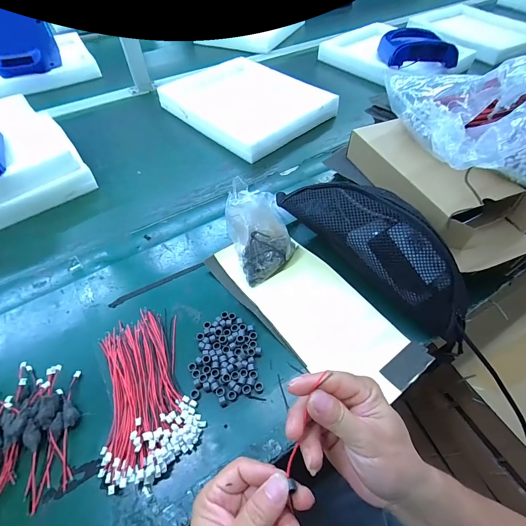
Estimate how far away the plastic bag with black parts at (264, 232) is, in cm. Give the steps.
Opposite edges: (237, 177), (275, 274)
Actual size ≈ 15.3 cm
Size in pixels = √((275 − 237)² + (274 − 177)²) = 104 px
Focal length ≈ 300 px
Distance = focal length × actual size / size in pixels = 300 × 15.3 / 104 = 44.1 cm
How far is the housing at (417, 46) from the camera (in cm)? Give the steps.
Opposite edges: (377, 48), (458, 50)
Actual size ≈ 21.9 cm
Size in pixels = √((458 − 377)² + (50 − 48)²) = 81 px
Distance = focal length × actual size / size in pixels = 300 × 21.9 / 81 = 81.1 cm
